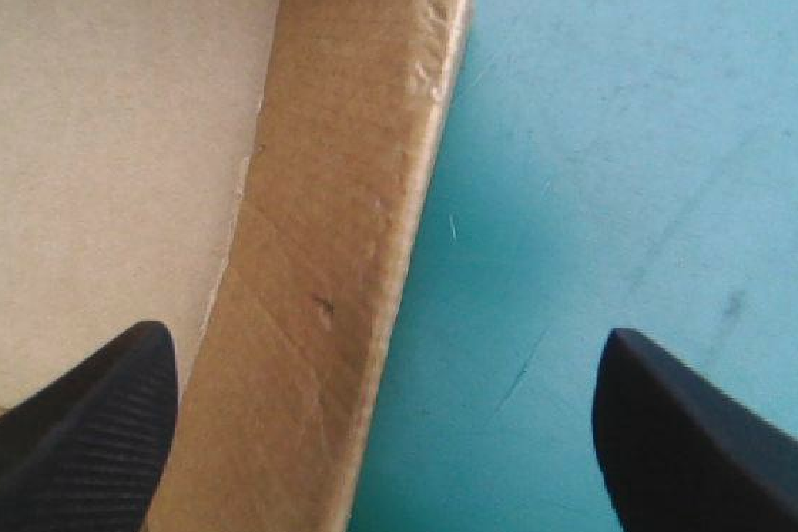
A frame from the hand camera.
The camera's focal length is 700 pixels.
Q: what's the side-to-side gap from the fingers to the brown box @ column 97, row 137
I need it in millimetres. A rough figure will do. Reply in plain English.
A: My estimate is 102 mm left.
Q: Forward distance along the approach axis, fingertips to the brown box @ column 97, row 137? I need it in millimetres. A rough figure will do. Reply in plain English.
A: 140 mm.
